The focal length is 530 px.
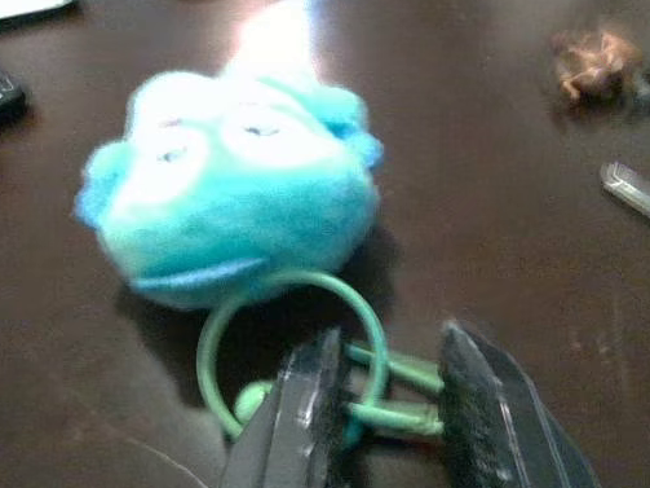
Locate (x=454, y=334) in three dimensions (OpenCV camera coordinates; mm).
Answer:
(25, 18, 103)

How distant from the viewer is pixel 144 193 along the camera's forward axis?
0.125 m

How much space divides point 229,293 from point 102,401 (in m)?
0.043

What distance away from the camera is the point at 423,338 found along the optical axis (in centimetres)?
13.6

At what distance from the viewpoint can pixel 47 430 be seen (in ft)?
0.411

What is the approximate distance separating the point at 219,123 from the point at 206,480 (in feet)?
0.282

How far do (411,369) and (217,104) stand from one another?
0.086 metres

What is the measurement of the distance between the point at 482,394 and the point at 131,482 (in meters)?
0.081

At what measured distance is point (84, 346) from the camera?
142mm

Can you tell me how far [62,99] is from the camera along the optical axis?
244 mm

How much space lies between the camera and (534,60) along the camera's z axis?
23.5 cm

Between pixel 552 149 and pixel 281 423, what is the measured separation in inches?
6.13

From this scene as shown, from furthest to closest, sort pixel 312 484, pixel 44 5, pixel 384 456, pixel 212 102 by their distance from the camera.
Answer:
pixel 44 5
pixel 212 102
pixel 384 456
pixel 312 484

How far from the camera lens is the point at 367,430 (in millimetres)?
117

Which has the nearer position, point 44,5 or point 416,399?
point 416,399

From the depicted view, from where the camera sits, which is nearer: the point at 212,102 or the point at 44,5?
the point at 212,102

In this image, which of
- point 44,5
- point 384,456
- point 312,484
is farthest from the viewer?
point 44,5

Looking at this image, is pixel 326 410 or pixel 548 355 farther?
pixel 548 355

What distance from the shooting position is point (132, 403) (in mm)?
129

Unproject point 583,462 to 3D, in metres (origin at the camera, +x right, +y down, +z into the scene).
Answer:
(0.036, 0.031, 0.074)

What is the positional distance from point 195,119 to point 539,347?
106 millimetres

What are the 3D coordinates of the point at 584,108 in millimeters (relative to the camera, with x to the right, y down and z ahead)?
(102, -53, 209)

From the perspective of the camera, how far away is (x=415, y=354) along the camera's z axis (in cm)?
13.2
